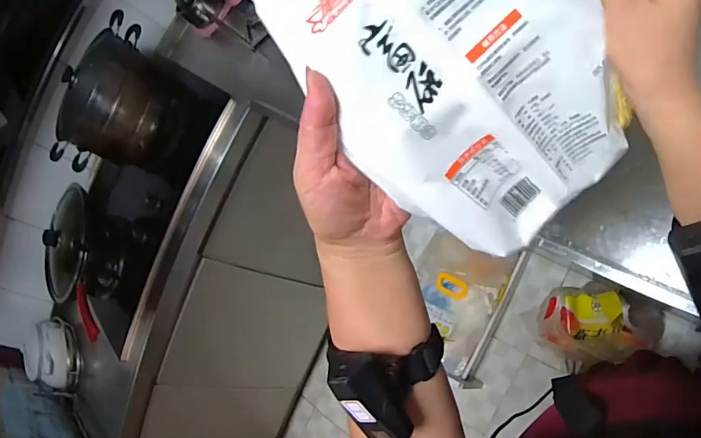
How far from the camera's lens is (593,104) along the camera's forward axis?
0.269m

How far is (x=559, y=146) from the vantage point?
0.946ft

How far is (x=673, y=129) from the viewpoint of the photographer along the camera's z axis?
8.67 inches

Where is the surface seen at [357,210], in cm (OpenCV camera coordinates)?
(0.4, -0.5, 28.6)

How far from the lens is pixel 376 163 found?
27.9 cm

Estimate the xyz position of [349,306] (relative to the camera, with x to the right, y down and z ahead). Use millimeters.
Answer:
(-3, 58, 324)

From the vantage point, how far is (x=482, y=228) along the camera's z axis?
0.304 metres

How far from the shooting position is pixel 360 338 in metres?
0.325

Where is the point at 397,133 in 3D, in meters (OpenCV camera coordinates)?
(0.026, -0.047, 0.266)

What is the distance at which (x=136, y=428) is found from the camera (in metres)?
1.253

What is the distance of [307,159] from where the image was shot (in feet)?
0.870

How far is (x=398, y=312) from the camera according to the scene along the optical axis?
0.318 meters
